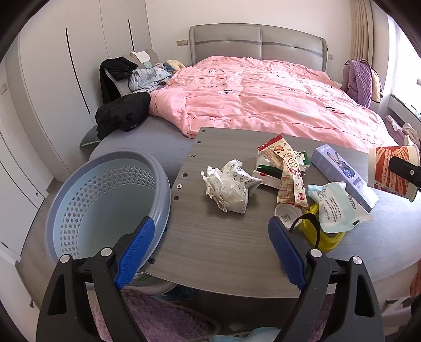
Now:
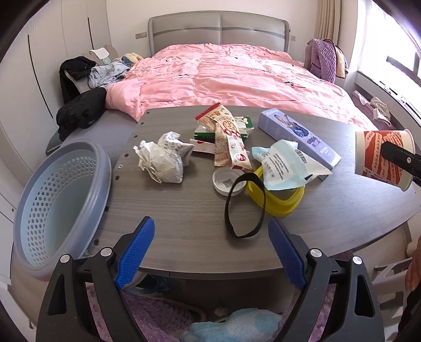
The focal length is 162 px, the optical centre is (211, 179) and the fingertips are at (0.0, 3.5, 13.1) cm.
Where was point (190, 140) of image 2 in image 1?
[254, 171]
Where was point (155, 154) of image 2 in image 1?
[225, 184]
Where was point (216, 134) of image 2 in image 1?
[283, 173]
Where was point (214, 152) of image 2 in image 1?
[277, 187]
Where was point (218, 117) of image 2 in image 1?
[283, 154]
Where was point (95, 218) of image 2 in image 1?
[155, 238]
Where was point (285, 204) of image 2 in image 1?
[331, 242]
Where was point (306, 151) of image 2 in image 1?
[352, 193]
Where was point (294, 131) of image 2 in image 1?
[343, 171]
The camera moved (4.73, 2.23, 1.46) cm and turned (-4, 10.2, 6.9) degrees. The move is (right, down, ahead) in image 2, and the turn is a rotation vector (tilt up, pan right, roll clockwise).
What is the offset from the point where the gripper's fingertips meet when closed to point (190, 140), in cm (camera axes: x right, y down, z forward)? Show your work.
In image 1: (254, 171)
Lens distortion: small
With the camera's turn undone = (254, 171) rotated by (4, -10.2, -6.9) degrees = (223, 157)
Shift in x = 223 - 190 = 33 px
Pixels from centre = 223 - 211 = 12 px
Depth = (focal length * move right - pixels from centre * move ahead) / shift = (162 * 4.73 - 12 * 1.46) / 33 = (766.26 - 17.52) / 33 = 748.74 / 33 = 22.7 cm
Right of the camera: about -3.0 cm
Down from the camera: about -5.7 cm
From the fingertips = (right, down, depth) - fingertips = (-3.0, -5.7, 22.7) - (0.0, 3.5, 13.1) = (-3.0, -9.2, 9.6) cm
Is that point where the fingertips would close? no
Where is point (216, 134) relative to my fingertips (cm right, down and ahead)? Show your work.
In image 1: (283, 173)
Lens distortion: too large to triangulate
Depth by eye: about 18.6 cm
Right of the camera = (x - centre x) * depth / focal length = (216 - 211) * 18.6 / 162 = 0.6 cm
Down from the camera = (y - centre y) * depth / focal length = (134 - 179) * 18.6 / 162 = -5.2 cm
From the fingertips = (right, down, depth) - fingertips = (0.6, -5.2, 18.6) - (0.0, 3.5, 13.1) = (0.6, -8.7, 5.5) cm
Is that point where the fingertips would close? no
